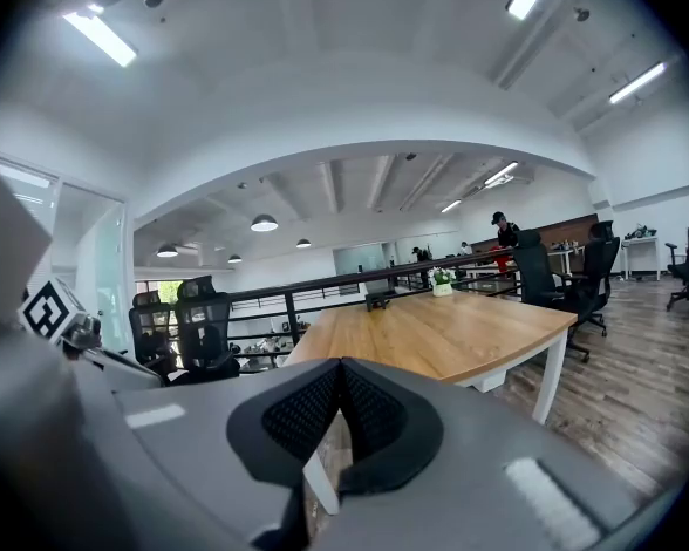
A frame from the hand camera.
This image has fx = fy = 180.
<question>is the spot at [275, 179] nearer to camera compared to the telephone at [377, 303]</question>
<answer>No</answer>
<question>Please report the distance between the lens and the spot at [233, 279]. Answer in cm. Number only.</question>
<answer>683.7</answer>
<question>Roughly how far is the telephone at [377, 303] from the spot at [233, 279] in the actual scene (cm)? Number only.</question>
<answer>755.3</answer>
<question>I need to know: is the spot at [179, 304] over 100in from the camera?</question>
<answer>No</answer>
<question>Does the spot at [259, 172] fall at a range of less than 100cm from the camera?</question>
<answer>No</answer>
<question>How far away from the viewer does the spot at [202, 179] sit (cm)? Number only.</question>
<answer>138.9</answer>
